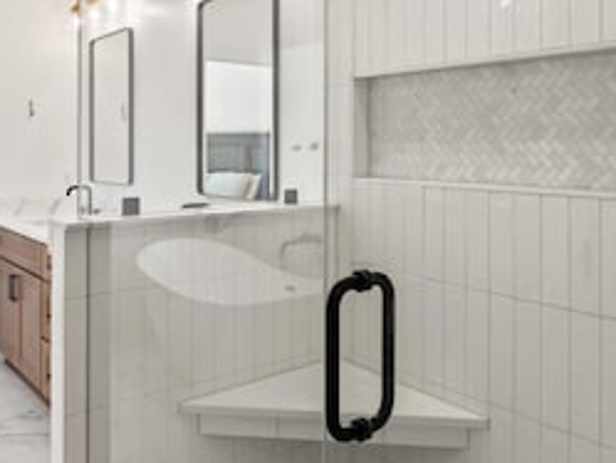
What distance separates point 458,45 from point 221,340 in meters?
1.03

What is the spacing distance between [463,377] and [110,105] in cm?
137

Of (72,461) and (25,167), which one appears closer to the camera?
(72,461)

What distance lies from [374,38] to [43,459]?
7.07 feet

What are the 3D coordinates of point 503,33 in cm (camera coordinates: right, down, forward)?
(50, -51, 165)

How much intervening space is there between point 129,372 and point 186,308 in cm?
24

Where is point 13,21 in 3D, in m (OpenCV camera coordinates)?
(-1.78, -1.28, 3.77)

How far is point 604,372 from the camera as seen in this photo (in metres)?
1.58

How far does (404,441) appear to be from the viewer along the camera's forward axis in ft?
6.49

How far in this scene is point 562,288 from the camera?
1.63m

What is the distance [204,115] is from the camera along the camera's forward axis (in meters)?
1.81

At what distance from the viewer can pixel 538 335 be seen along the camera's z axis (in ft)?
5.57

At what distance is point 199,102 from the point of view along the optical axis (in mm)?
1811

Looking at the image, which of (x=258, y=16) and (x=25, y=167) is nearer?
(x=258, y=16)

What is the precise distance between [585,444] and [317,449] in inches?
27.5

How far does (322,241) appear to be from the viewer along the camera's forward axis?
1831 mm

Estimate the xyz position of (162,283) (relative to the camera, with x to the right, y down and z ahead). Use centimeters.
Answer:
(-41, 13, 185)

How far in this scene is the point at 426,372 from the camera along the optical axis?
6.42 feet

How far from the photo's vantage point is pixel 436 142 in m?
1.93

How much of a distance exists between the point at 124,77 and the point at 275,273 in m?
0.80
